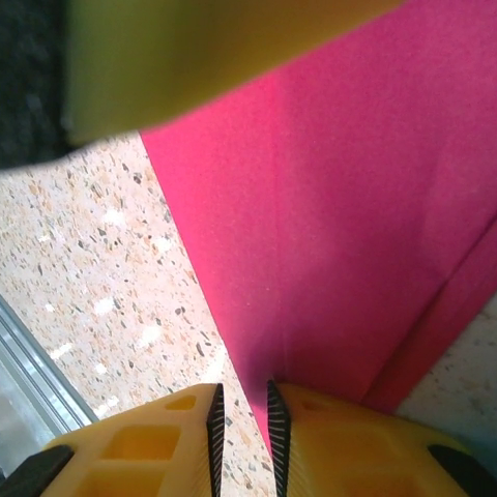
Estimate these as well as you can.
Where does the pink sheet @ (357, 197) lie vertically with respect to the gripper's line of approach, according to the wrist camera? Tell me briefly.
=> Should be 53 mm up.
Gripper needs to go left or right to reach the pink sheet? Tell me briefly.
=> Easy: right.
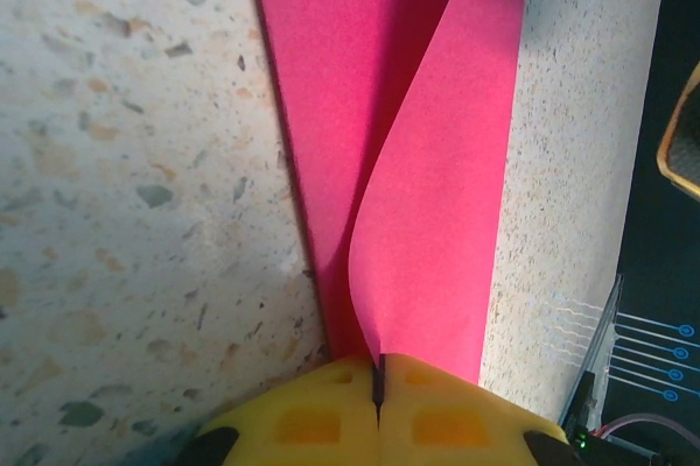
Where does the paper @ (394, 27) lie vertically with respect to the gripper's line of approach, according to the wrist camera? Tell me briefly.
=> Should be 65 mm up.
